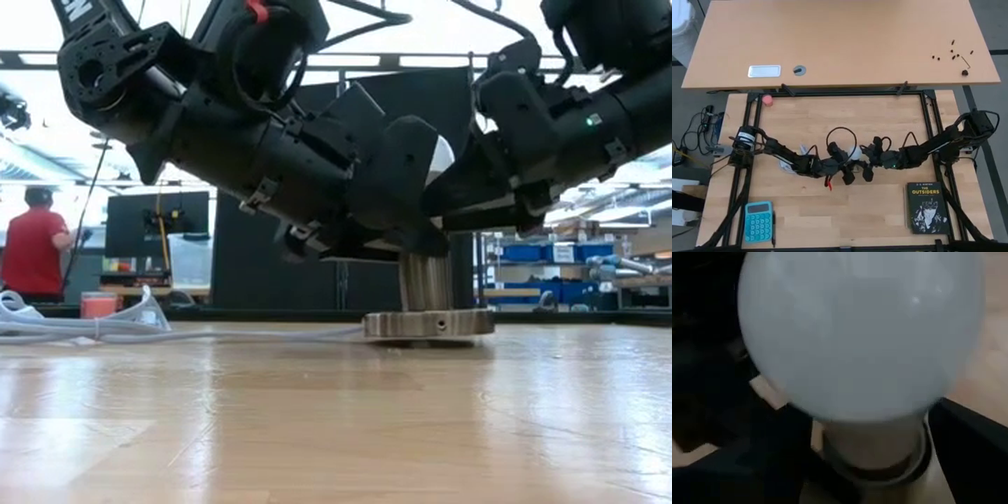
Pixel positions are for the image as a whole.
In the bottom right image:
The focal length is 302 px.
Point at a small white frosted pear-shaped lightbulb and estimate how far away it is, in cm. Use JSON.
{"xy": [861, 316], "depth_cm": 6.3}
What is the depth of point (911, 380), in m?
0.068
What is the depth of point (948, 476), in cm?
9.5
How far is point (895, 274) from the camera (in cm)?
6.3
